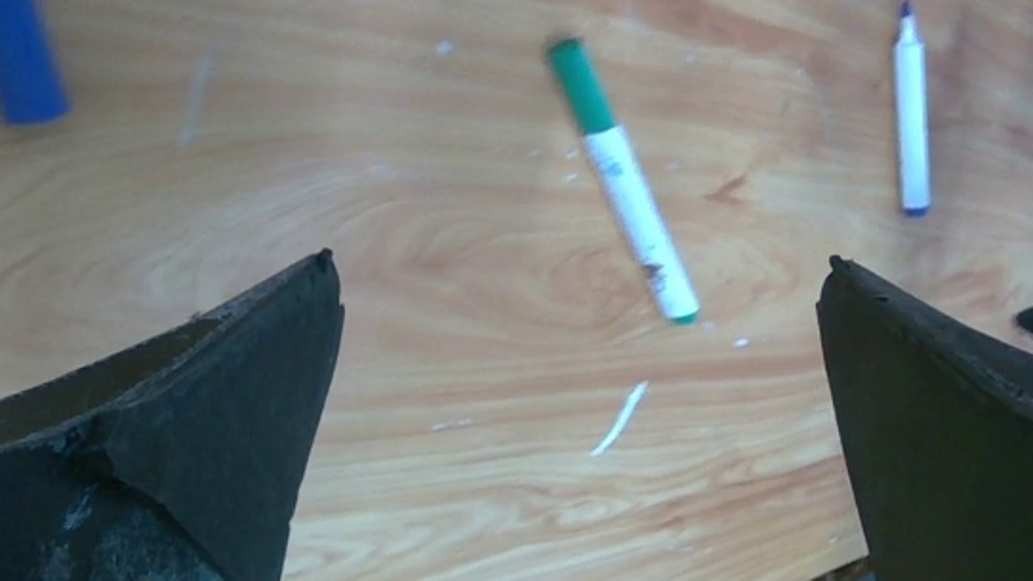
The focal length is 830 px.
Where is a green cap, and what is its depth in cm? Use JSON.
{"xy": [570, 63], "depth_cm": 26.4}
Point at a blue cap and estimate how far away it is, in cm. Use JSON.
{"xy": [4, 12], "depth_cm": 16.6}
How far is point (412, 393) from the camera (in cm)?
25.5
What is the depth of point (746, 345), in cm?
36.2
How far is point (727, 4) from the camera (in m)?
0.32
